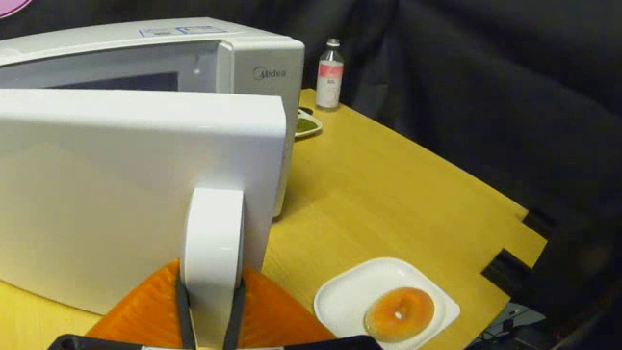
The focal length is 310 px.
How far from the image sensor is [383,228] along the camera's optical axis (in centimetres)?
40.9

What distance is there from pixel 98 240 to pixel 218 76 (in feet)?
0.617

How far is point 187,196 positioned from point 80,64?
0.172 metres

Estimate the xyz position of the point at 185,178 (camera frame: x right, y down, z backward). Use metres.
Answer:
(-0.049, 0.002, -0.114)

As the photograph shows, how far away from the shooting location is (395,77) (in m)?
0.971

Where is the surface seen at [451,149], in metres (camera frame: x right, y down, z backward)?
(0.511, -0.077, -1.024)

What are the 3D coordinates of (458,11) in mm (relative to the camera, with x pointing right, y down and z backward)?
(495, -503, -730)

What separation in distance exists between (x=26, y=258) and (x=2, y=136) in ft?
0.361

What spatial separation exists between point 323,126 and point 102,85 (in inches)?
19.86

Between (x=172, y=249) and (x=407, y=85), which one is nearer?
(x=172, y=249)

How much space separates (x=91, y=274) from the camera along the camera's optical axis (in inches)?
5.63

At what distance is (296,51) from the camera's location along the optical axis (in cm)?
25.6

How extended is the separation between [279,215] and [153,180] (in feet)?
0.983

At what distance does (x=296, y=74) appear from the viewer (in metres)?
0.272

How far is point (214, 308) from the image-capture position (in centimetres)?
11.3

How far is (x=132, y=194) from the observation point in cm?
11.3

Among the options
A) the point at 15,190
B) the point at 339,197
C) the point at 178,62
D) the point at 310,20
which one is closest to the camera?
the point at 15,190

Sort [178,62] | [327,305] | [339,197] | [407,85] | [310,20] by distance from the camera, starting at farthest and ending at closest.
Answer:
[407,85] → [310,20] → [339,197] → [327,305] → [178,62]

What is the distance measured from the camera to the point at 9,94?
84 mm

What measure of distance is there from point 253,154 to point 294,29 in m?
0.729

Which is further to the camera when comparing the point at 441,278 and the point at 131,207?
the point at 441,278

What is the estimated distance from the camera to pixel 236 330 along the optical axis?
8.3 centimetres
